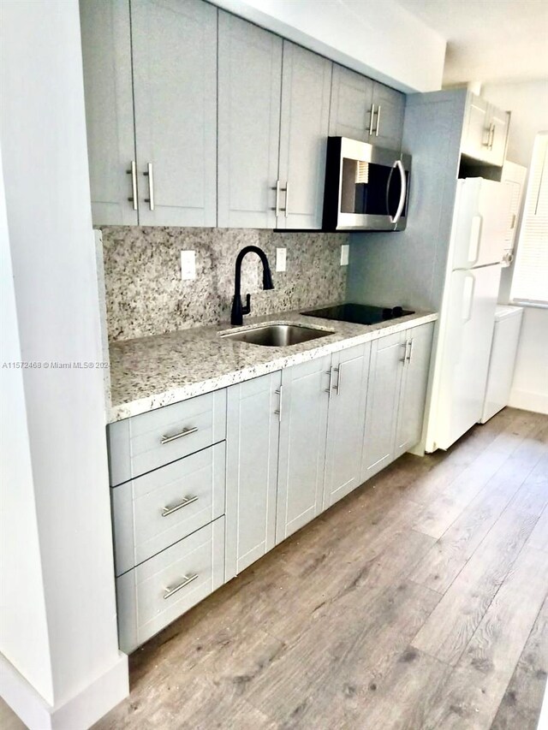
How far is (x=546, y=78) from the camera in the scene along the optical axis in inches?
144

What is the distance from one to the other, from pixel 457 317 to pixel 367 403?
0.91 metres

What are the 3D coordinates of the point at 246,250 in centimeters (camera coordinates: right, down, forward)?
(-13, -52, 235)

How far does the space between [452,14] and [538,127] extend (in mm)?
1539

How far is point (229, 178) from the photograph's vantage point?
1.96 metres

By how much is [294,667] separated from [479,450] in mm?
2209

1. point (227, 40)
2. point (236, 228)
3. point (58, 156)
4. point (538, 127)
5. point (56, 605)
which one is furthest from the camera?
point (538, 127)

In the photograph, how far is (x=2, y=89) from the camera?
3.32ft

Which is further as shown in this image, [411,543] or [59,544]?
[411,543]

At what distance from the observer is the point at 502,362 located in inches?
154

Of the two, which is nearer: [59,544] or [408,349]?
[59,544]

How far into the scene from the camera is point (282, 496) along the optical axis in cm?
214

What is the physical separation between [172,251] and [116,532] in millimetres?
1205

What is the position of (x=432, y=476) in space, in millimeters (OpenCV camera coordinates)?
(929, 651, 3053)

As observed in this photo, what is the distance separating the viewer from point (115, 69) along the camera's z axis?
1.52 m

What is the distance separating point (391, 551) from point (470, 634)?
1.67 ft

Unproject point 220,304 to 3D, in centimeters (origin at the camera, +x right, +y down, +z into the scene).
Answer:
(-26, -29, 249)

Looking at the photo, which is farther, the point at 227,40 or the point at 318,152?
the point at 318,152

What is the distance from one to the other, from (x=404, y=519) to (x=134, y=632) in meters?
1.44

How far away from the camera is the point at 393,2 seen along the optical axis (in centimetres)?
252

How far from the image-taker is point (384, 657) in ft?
5.72

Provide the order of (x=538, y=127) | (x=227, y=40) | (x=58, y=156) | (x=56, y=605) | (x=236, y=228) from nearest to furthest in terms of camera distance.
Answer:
(x=58, y=156) → (x=56, y=605) → (x=227, y=40) → (x=236, y=228) → (x=538, y=127)

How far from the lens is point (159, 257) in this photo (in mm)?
2166
